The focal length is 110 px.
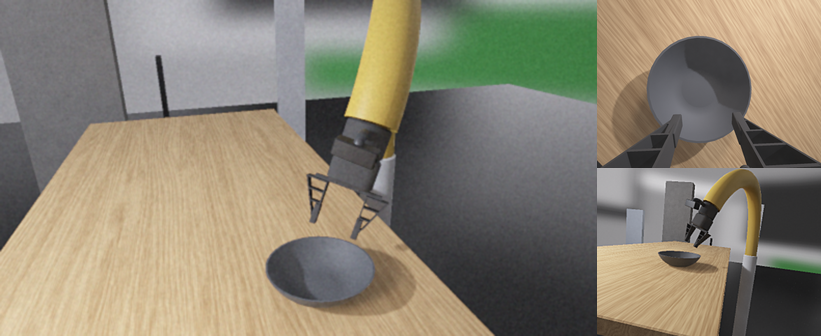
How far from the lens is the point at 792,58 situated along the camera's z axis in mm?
280

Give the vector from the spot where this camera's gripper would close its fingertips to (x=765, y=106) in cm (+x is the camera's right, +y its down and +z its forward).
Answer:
(12.7, 1.0, 12.2)

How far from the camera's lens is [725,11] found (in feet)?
0.78

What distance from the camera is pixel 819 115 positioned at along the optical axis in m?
0.29

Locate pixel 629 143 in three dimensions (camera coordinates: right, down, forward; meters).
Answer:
(-0.125, 0.093, 0.178)

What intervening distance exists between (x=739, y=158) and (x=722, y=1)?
0.32m

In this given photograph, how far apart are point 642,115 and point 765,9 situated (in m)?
0.34

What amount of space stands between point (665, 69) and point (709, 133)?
12.1 centimetres

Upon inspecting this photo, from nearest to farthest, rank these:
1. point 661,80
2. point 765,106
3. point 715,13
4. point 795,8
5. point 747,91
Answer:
point 661,80 < point 747,91 < point 715,13 < point 765,106 < point 795,8

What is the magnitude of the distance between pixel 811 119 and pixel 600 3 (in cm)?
49.0

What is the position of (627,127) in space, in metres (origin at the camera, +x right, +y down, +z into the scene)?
(-0.128, 0.069, 0.178)

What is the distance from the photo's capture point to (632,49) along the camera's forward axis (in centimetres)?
18.6

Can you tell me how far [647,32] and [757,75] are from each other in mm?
229

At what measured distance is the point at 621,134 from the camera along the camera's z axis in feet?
0.58

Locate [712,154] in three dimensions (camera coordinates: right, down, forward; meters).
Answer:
(0.007, 0.132, 0.213)

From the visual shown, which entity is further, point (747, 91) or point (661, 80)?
point (747, 91)

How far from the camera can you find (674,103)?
0.622ft

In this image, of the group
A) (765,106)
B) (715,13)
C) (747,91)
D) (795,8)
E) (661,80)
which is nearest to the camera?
(661,80)

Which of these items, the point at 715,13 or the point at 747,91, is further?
the point at 715,13

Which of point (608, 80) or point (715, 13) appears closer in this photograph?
point (608, 80)

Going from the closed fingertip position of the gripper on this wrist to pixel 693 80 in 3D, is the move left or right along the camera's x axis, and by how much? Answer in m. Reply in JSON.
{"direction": "left", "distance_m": 0.025}

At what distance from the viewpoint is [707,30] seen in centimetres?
22.3

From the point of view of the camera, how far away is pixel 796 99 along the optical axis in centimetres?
27.6

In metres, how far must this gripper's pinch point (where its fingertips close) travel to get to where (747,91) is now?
0.10

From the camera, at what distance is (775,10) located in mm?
272

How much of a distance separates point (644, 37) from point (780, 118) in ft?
1.05
